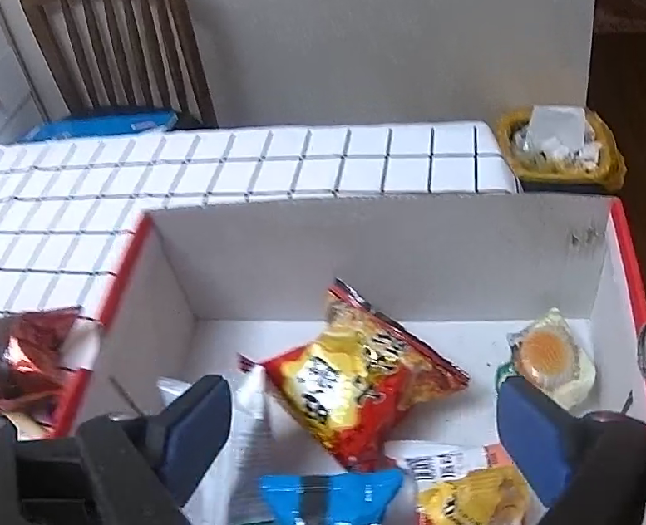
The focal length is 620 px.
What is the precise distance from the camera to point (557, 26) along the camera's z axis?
1.116m

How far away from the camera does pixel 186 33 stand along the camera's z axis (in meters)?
1.080

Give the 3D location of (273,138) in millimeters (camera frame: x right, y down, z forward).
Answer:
(-47, -116, 572)

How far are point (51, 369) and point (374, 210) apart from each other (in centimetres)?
23.8

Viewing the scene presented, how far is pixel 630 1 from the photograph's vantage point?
2.158 m

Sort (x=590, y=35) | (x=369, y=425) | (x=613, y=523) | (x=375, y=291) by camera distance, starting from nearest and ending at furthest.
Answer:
(x=613, y=523) < (x=369, y=425) < (x=375, y=291) < (x=590, y=35)

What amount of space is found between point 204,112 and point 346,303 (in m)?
0.947

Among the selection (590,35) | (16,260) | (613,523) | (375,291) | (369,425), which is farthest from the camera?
(590,35)

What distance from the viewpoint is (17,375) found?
0.371 m

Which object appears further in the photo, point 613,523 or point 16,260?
point 16,260

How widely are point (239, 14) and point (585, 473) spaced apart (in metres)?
1.251

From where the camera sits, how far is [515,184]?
18.90 inches

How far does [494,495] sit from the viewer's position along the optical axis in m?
0.255

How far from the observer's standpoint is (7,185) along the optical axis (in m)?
0.609

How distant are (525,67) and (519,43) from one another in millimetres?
59

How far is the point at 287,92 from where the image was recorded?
1315mm

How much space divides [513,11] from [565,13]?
0.355 ft

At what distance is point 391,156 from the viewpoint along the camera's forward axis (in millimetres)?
527

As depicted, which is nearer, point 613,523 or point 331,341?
point 613,523

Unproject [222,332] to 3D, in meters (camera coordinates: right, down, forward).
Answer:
(-0.070, 0.049, 0.424)

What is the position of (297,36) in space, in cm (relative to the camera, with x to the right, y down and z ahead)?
(-5.7, -46.0, 121.0)

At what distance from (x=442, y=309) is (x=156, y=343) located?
0.181m

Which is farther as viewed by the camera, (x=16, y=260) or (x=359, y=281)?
(x=16, y=260)
